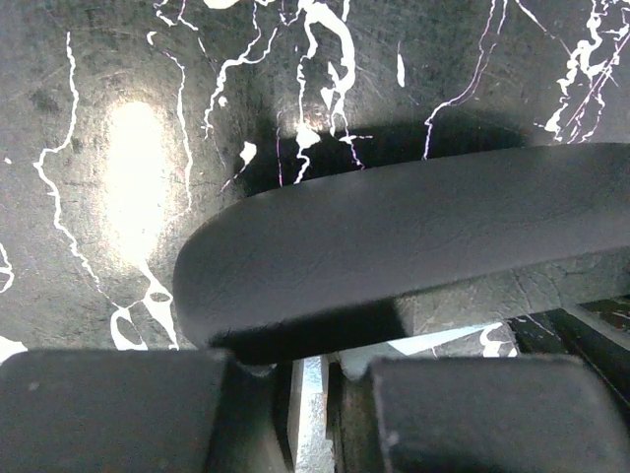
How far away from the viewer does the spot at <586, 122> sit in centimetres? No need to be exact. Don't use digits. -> Fifteen centimetres
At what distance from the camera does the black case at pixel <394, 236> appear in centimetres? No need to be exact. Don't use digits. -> Eight centimetres
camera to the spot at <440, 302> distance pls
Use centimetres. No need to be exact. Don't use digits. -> Seven centimetres
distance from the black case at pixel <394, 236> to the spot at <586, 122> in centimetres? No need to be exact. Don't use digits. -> Twelve centimetres
